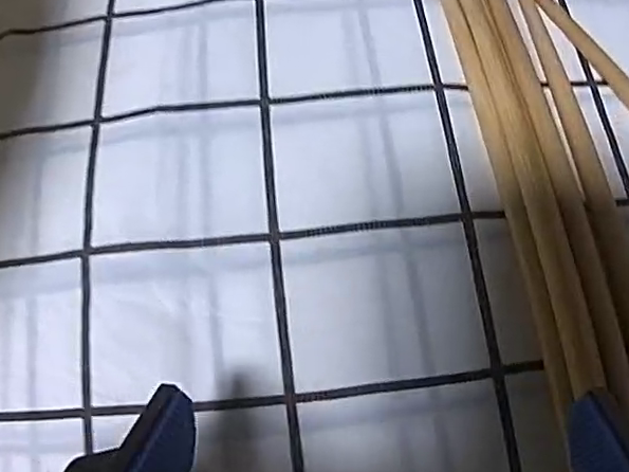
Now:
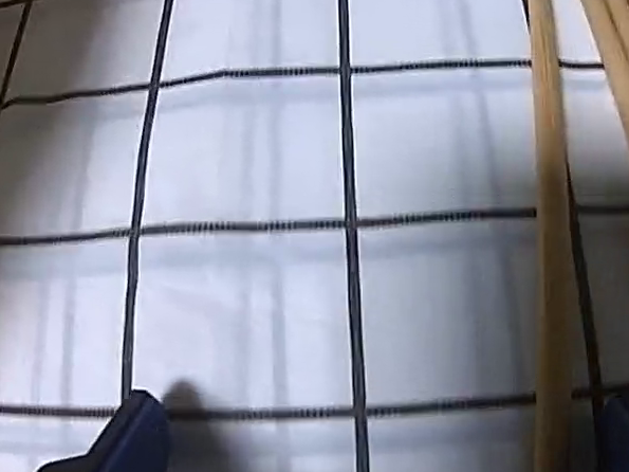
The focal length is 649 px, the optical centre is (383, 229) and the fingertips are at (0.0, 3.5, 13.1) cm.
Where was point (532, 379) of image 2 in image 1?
[439, 365]
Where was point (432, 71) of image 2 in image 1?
[342, 99]
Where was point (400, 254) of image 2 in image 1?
[319, 261]
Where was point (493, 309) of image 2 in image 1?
[401, 306]
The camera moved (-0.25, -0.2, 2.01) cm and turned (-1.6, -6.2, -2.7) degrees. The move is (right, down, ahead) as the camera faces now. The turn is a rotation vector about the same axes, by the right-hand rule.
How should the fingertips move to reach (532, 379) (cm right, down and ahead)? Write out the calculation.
Match in image 1: (439, 365)
Lens distortion: too large to triangulate
Depth by eye ≈ 12.1 cm
Right of the camera ≈ 2.9 cm
Down from the camera ≈ 2.9 cm
Offset = (right, down, depth) − fingertips = (2.9, 2.9, 12.1) − (0.0, 3.5, 13.1) = (2.9, -0.6, -1.0) cm
Between the fingers? maybe
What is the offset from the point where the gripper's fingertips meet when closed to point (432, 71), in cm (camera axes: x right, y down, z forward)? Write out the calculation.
Match in image 1: (342, 99)
Lens distortion: too large to triangulate
Depth by eye ≈ 14.8 cm
Right of the camera = (x − centre x) × depth ÷ focal length = (432 − 383) × 14.8 ÷ 649 = 1.1 cm
Down from the camera = (y − centre y) × depth ÷ focal length = (71 − 229) × 14.8 ÷ 649 = -3.6 cm
Offset = (right, down, depth) − fingertips = (1.1, -3.6, 14.8) − (0.0, 3.5, 13.1) = (1.1, -7.1, 1.7) cm
Between the fingers? no
